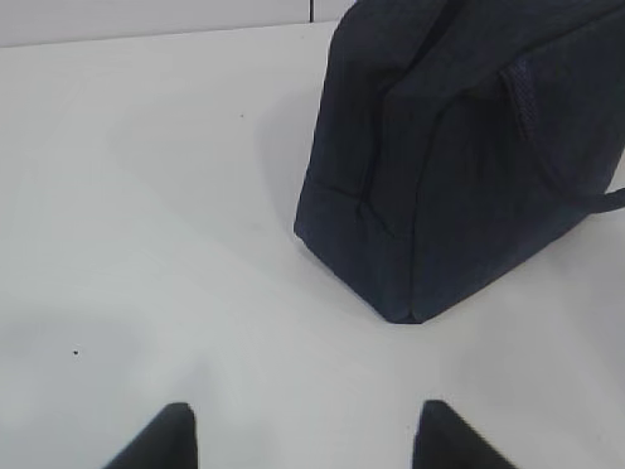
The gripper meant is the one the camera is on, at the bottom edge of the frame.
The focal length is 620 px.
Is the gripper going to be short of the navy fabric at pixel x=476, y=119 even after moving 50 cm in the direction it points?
no
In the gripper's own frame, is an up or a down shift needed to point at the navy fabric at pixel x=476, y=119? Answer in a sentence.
For pointing at the navy fabric at pixel x=476, y=119, the required vertical shift in the gripper's frame is up.
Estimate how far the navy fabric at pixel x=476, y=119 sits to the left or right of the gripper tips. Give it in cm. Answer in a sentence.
Seen from the wrist camera, the navy fabric at pixel x=476, y=119 is offset from the fingertips by 9.5 cm right.
